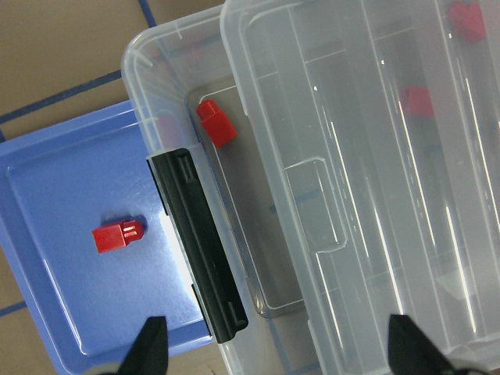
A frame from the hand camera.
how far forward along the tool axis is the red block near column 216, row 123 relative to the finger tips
Approximately 29.4cm.

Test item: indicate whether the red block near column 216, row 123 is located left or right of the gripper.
Left.

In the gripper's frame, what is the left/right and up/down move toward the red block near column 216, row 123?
5.7cm left and 10.8cm up.

